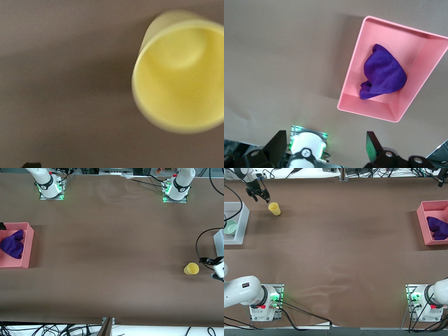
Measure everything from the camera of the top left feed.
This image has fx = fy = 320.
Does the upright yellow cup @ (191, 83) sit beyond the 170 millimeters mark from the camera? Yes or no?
yes
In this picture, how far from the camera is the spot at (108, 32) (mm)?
~282 millimeters
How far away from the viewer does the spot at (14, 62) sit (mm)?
~300 millimeters
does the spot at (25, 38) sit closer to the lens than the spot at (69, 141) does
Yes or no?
yes
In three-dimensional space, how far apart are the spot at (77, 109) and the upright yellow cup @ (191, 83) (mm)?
~115 millimeters
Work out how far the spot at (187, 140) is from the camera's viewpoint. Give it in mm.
~328 millimeters
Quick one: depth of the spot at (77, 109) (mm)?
~319 millimeters
